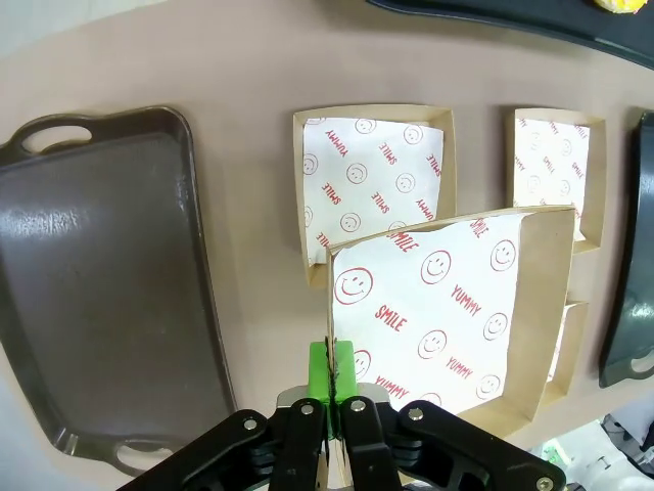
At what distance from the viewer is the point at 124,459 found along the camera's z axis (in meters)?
0.37

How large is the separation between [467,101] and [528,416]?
0.875 ft

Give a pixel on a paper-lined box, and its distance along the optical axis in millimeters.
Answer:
(451, 306), 168 millimeters

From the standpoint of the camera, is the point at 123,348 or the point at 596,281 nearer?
the point at 123,348

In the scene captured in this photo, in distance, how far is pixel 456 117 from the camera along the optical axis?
1.013 feet

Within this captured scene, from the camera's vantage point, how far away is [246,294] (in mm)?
337

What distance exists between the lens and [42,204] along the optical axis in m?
0.29

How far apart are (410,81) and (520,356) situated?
0.785ft

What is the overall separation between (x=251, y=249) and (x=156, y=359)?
158mm

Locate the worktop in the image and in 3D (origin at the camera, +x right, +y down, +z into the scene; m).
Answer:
[255, 73], at (-0.059, -0.149, 0.283)

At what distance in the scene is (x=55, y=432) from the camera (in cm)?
35.5

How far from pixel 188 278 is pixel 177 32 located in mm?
223

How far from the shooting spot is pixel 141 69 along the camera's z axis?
0.885 feet

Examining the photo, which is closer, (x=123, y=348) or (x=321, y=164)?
(x=321, y=164)

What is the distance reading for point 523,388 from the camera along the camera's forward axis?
19.2 centimetres

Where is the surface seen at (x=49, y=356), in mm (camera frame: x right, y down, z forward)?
(-322, 123, 332)

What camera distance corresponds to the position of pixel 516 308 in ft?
0.60

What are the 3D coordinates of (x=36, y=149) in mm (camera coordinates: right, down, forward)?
(-280, -97, 269)

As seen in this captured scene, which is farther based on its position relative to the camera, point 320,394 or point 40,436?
point 40,436
